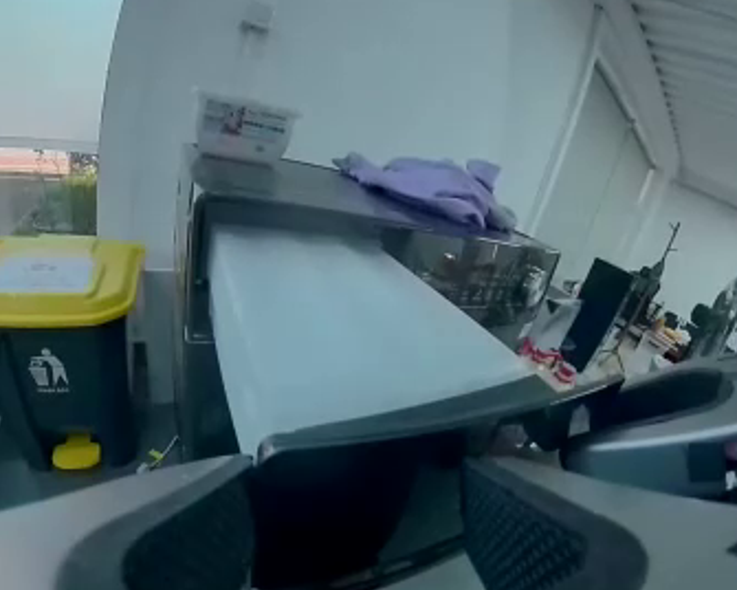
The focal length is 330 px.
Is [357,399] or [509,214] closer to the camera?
[357,399]

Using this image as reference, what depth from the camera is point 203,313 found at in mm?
275

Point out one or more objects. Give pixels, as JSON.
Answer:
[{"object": "panel", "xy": [335, 496]}]

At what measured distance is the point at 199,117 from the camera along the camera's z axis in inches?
15.79

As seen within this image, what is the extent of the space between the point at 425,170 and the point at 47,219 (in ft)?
4.229

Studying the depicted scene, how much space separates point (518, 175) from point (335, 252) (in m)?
1.913

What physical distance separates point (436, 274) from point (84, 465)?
3.172ft

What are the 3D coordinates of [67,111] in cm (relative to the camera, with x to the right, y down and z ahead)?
(-95.6, -59.5, 74.5)

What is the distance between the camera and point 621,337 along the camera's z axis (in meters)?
3.357

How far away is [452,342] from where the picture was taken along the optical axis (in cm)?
15.9

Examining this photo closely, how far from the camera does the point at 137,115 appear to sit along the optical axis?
702 mm

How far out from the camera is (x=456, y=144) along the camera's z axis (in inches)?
54.68

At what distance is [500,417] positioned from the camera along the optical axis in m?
0.114

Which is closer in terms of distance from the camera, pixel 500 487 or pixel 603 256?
pixel 500 487

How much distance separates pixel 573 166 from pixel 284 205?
2.889 m

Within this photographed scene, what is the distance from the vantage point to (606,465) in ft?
0.421

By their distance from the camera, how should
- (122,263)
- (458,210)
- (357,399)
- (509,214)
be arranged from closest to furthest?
(357,399), (458,210), (509,214), (122,263)

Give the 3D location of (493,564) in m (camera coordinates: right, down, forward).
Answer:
(0.033, 0.070, 0.069)
